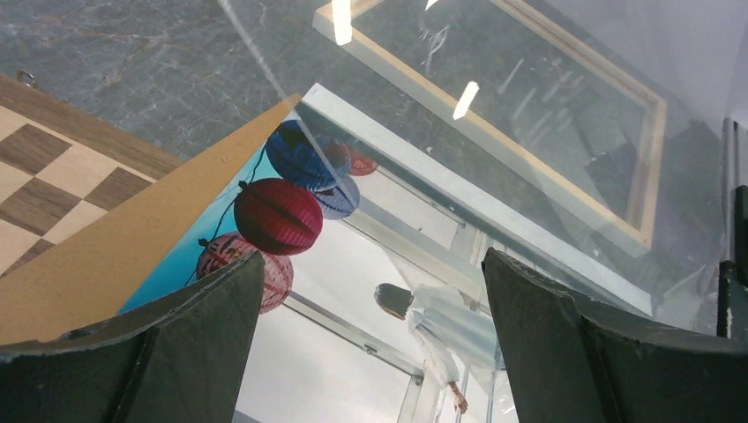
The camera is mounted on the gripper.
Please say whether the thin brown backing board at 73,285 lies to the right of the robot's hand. nope
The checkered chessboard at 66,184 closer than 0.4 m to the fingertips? yep
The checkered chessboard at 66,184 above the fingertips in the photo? Yep.
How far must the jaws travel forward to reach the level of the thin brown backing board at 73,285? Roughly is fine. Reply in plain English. Moving straight along its axis, the tool tip reaches the level of the thin brown backing board at 73,285 after 0.02 m.
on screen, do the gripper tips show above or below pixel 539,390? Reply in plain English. In the frame, the gripper tips are above pixel 539,390.
